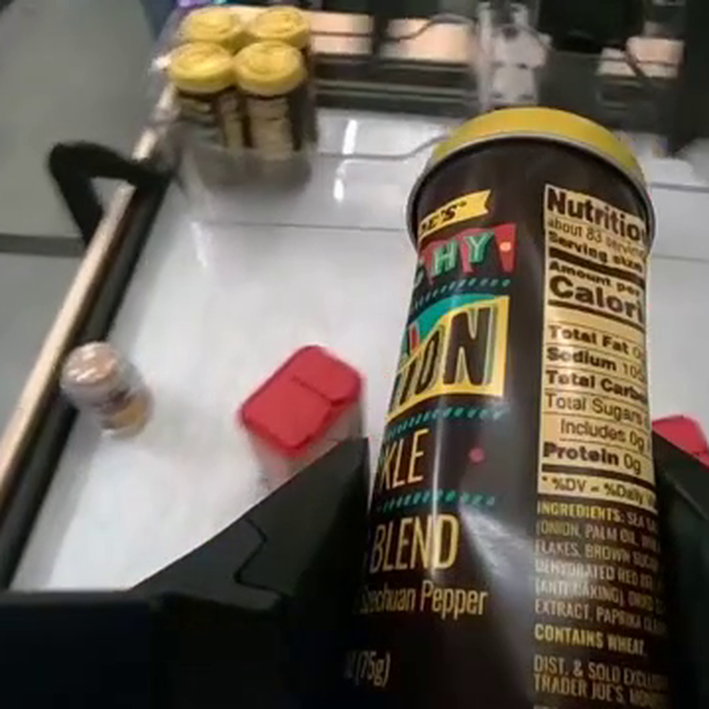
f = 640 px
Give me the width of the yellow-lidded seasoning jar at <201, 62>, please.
I'd put it at 43 mm.
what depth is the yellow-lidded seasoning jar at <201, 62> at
478 mm.
